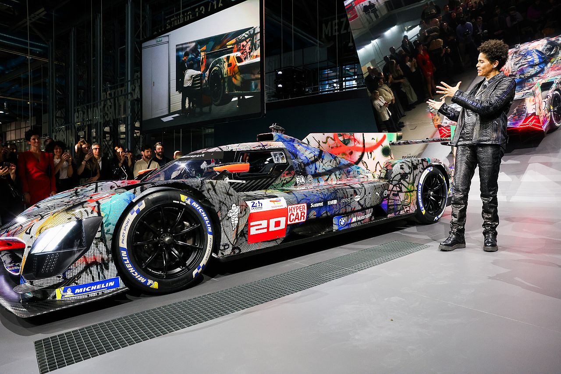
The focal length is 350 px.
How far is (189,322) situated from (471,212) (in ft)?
16.7

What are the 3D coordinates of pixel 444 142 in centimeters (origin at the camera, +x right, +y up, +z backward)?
(214, 58, -462)

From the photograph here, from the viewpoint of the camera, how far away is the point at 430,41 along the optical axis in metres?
7.44

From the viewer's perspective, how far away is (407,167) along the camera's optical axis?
4.10 m

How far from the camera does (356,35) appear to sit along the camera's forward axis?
8.38 metres

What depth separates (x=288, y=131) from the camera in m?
11.3

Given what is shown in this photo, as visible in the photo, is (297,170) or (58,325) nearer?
(58,325)

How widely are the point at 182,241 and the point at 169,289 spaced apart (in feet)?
1.01

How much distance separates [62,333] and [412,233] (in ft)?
11.2

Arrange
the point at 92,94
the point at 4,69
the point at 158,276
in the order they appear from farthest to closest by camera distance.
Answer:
1. the point at 4,69
2. the point at 92,94
3. the point at 158,276

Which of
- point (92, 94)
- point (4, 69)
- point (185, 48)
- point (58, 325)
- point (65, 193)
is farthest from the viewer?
point (4, 69)

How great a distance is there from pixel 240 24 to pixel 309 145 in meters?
4.03

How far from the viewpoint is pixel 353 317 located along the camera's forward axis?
1812 mm

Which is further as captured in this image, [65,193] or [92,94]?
[92,94]

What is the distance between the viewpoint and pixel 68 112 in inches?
516

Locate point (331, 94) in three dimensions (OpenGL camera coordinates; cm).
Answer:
(143, 260, -998)

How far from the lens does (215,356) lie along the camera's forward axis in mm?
1470

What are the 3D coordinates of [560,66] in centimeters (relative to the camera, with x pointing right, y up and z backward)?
(473, 203, -595)

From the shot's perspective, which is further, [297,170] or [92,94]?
[92,94]

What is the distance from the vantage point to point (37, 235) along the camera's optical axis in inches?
74.2

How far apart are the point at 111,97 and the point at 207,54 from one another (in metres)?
5.10

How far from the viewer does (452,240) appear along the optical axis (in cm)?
320

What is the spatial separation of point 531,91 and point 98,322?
291 inches
